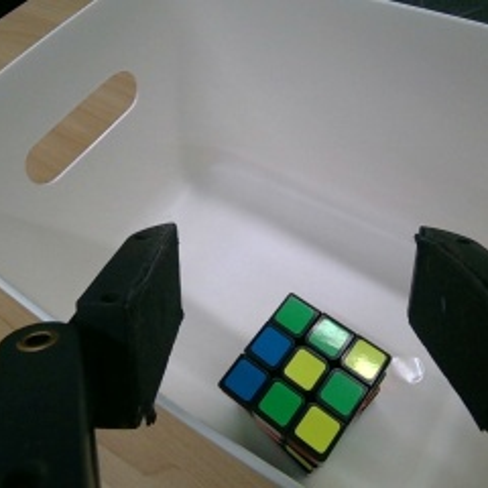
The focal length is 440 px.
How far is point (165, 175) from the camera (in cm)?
31.2
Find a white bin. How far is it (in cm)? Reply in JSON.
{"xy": [340, 123], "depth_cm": 25.1}
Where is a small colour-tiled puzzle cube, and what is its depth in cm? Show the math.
Pixel: (306, 373)
Endpoints: (265, 430), (345, 327)
Span in the image = sqrt((345 - 265)^2 + (430 - 327)^2) = 130 px
Physical span ≈ 5.8 cm
Depth = focal length * physical span / span in the image = 440 * 5.8 / 130 = 19.6 cm
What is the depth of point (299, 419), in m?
0.187
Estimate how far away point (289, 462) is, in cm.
23.2
